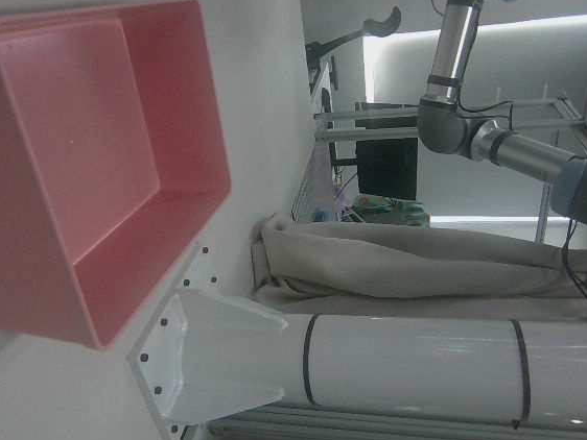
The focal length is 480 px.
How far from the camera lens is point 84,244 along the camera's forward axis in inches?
19.49

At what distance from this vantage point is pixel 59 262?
1.074ft

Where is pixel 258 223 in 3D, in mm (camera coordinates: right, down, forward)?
(-79, 8, 1089)

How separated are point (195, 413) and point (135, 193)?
11.68 inches

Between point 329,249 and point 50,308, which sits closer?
point 50,308

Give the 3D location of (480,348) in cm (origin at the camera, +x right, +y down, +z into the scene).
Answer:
(22.6, 15.6, 59.0)

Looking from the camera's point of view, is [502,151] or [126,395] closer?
[126,395]

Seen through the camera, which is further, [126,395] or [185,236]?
[126,395]

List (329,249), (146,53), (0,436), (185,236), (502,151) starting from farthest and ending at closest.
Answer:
1. (502,151)
2. (329,249)
3. (146,53)
4. (185,236)
5. (0,436)

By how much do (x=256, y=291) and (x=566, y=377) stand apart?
630 mm

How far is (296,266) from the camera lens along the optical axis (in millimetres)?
1000

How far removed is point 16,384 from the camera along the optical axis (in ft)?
1.335

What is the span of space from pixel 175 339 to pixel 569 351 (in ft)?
1.611

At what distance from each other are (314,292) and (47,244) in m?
0.767

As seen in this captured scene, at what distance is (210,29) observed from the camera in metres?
0.830

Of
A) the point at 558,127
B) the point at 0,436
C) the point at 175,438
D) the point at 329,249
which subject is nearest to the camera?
the point at 0,436

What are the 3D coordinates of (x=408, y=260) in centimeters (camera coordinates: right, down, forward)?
(24.0, 8.3, 100.6)

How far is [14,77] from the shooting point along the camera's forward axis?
40.5 cm

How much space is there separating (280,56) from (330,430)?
95.4 cm

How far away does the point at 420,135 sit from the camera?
128.6 centimetres

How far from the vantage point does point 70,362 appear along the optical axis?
1.558 ft

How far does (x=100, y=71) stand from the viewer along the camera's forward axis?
1.710ft

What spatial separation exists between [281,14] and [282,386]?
1047 millimetres
